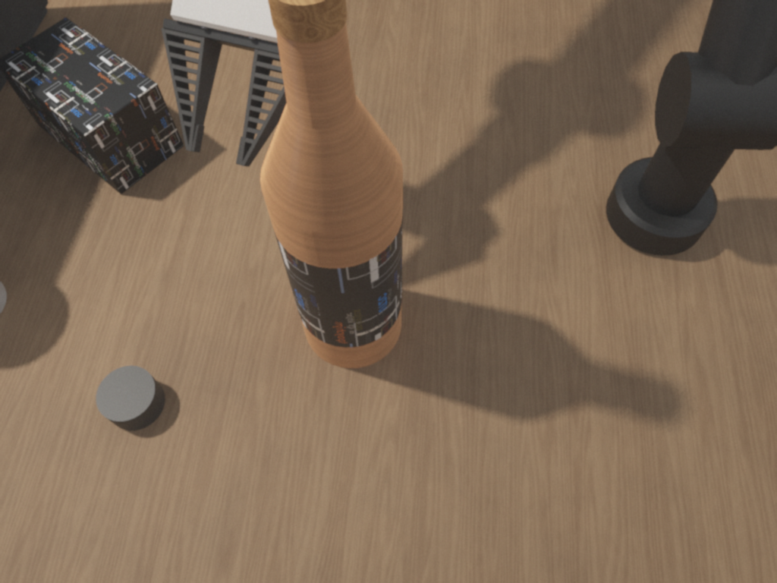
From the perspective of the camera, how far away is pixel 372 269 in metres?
0.371

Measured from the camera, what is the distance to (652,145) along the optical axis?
1.934ft

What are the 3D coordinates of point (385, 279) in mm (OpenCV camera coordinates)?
(-2, -7, 393)

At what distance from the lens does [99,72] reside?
535 millimetres

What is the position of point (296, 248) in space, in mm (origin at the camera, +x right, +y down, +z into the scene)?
(-50, -23, 351)

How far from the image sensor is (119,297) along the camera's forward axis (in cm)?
52.2

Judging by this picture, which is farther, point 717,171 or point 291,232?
point 717,171

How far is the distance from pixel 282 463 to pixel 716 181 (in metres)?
0.439

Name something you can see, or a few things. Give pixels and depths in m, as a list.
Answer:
- bottle [334,192]: 0.313 m

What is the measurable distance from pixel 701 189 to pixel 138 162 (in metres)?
0.459

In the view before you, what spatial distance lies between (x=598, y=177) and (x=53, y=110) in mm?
458

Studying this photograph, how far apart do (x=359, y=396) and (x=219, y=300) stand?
0.140 m

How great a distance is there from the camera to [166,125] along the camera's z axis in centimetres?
56.4

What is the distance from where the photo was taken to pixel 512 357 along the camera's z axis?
1.618 feet

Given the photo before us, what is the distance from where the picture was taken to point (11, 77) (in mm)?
541

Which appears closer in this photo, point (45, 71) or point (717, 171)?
point (717, 171)

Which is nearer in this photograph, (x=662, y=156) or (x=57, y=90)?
(x=662, y=156)

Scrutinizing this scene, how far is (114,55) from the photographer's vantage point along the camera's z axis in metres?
0.544
